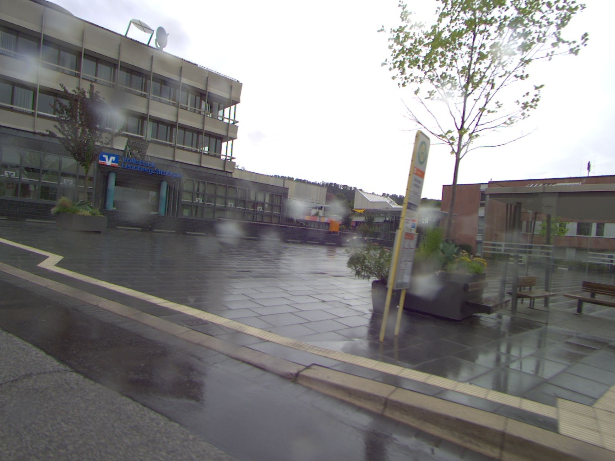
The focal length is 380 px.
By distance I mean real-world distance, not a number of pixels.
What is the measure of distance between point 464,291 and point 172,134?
110 ft

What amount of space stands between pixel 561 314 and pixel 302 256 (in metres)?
11.3

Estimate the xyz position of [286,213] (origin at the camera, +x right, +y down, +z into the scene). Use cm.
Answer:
(-207, -161, 3782)

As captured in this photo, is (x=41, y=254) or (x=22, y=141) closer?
(x=41, y=254)

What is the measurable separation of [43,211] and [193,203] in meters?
12.3

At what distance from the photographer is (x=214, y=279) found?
9.43 m

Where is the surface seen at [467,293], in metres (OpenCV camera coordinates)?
(3.11, 1.17, 7.21)

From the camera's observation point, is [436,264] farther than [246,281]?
No

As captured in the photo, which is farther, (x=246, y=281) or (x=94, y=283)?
(x=246, y=281)

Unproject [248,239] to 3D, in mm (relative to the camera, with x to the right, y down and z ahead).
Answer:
(-4107, 603, 26840)

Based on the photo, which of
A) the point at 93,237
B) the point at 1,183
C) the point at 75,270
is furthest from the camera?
the point at 1,183

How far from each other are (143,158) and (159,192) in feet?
9.90

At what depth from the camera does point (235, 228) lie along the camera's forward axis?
2754 centimetres

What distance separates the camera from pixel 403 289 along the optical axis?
566 centimetres

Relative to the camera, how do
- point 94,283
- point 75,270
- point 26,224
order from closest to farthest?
point 94,283 → point 75,270 → point 26,224

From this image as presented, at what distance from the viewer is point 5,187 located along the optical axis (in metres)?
23.9

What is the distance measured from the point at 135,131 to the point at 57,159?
8.97 m

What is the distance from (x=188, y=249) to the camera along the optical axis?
1577 cm

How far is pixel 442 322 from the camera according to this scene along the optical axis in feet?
23.3

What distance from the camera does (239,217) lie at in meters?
35.0

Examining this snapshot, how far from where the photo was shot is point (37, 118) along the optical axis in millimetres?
28032

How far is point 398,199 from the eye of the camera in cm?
543

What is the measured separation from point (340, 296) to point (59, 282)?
221 inches
